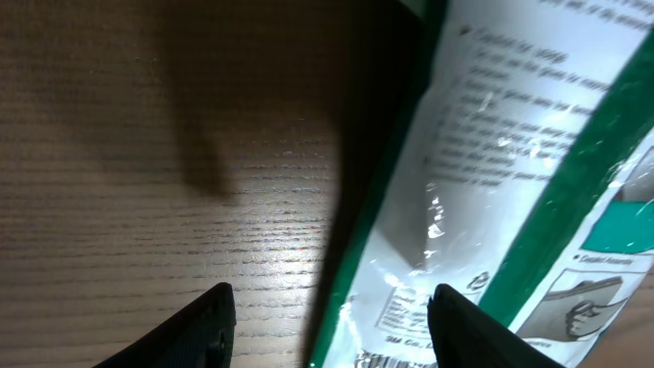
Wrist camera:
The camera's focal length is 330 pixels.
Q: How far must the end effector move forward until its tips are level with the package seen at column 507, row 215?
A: about 1.7 cm
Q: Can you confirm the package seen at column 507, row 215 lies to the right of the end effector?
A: yep
